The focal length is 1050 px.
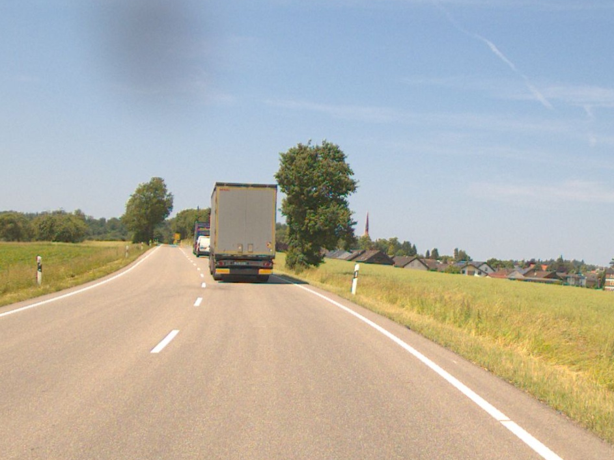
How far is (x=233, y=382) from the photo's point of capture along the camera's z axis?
1200 centimetres

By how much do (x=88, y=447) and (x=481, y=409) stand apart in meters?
3.94

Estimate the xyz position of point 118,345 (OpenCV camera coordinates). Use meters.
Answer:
(-2.90, 1.71, 16.29)

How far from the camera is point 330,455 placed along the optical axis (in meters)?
7.91

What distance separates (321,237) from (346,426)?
225 feet

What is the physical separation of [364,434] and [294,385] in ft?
10.2

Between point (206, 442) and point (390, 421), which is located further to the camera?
point (390, 421)

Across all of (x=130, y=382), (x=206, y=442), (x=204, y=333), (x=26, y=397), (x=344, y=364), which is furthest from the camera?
(x=204, y=333)

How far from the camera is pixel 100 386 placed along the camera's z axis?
38.2 ft

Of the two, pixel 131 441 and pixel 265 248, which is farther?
pixel 265 248

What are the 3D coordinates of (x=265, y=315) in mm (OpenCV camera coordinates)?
(-936, 1844, 23800)

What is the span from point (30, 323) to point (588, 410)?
44.4ft

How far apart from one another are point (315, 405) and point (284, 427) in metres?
1.25

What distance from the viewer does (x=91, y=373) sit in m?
12.7

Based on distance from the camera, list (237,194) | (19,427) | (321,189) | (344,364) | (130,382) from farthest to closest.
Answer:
(321,189), (237,194), (344,364), (130,382), (19,427)

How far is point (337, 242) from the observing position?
3120 inches

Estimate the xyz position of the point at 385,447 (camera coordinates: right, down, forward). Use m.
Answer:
(0.61, 1.63, 8.17)

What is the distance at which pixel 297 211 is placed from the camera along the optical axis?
255 ft

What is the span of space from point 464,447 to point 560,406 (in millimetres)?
2476

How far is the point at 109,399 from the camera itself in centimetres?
1067

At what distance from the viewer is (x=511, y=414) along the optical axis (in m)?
9.88

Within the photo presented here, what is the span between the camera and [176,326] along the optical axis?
794 inches

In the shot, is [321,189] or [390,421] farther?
[321,189]
